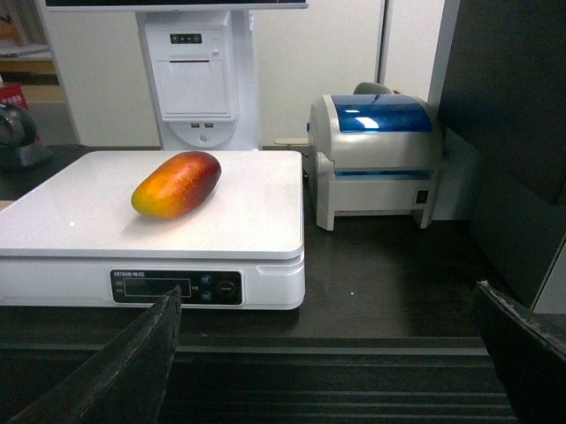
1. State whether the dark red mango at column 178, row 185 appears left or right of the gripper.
left
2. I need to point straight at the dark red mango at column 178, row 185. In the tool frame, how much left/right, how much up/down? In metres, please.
0.128 left; 0.085 down
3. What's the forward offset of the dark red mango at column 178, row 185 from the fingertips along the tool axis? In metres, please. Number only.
0.263
